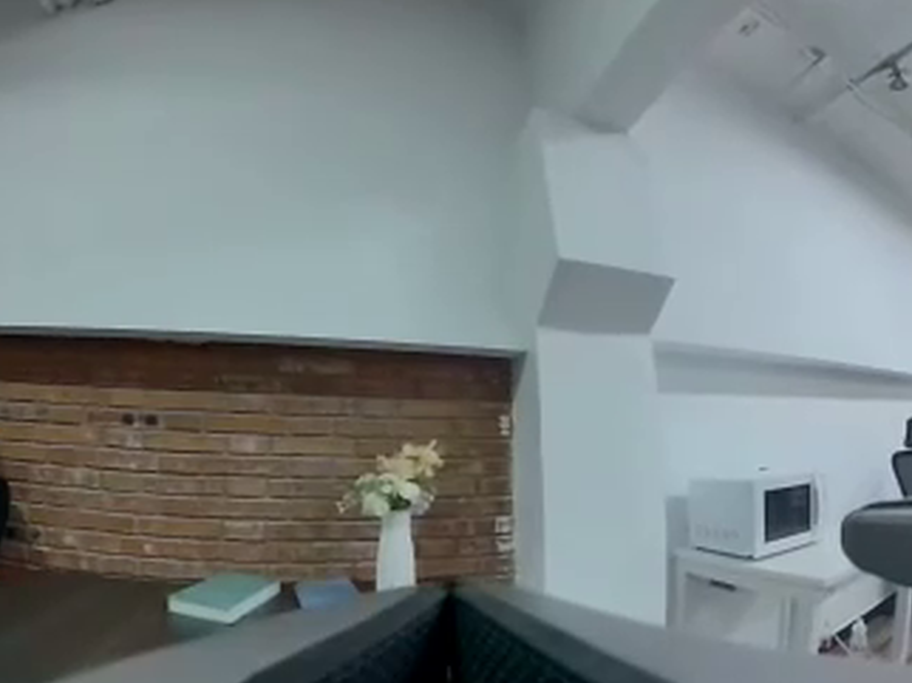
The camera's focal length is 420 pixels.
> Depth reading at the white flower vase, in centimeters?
94.7
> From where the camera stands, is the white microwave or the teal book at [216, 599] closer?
teal book
